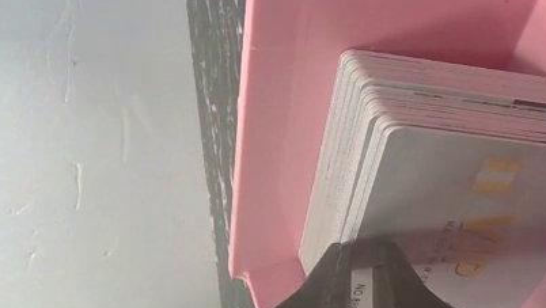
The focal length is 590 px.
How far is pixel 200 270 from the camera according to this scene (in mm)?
797

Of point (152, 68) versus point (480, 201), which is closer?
point (480, 201)

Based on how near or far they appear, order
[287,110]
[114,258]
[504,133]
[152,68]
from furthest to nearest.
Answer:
[114,258], [152,68], [287,110], [504,133]

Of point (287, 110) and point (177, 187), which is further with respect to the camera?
point (177, 187)

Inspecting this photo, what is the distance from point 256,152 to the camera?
0.150 meters

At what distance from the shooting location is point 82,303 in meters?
0.768

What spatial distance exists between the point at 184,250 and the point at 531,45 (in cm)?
68.2

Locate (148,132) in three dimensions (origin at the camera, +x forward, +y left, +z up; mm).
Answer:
(732, 143, 25)

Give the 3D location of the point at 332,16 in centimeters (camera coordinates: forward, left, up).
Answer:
(12.7, -1.3, 2.9)

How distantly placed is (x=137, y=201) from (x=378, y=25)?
65.1cm

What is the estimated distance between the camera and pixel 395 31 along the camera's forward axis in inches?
5.29

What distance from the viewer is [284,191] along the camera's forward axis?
0.164 metres

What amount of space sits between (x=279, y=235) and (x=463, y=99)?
2.96 inches

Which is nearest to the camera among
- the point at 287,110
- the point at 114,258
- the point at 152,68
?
the point at 287,110

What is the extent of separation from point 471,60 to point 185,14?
23.62 inches

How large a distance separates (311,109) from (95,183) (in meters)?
0.628

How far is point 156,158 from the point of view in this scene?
742 millimetres

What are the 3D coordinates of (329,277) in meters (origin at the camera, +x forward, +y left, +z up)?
(0.120, -0.012, -0.025)

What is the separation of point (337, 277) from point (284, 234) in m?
0.061

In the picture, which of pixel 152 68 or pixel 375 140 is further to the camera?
pixel 152 68

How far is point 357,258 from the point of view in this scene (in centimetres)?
14.6

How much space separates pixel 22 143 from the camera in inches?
27.61

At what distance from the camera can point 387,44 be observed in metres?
0.136
